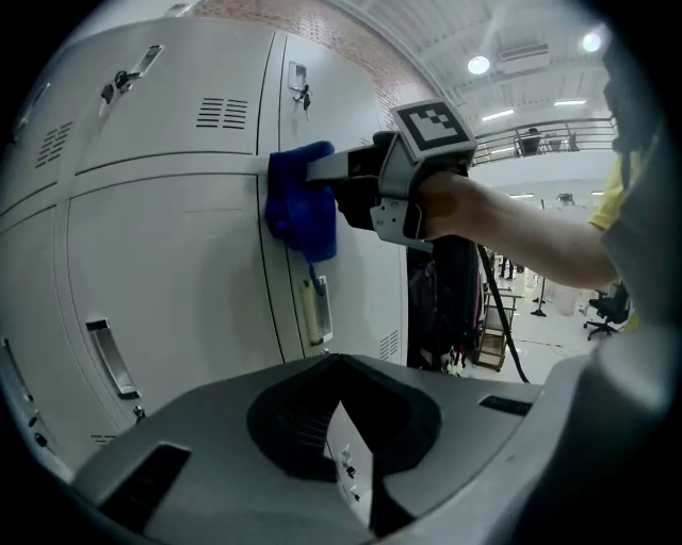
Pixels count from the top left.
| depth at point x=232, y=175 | 15.6 cm. |
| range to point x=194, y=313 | 13.8 cm. |
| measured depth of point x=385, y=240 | 16.4 cm. |
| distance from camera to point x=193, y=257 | 13.8 cm. |
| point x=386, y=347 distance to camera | 35.1 cm. |
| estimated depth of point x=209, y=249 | 14.8 cm. |
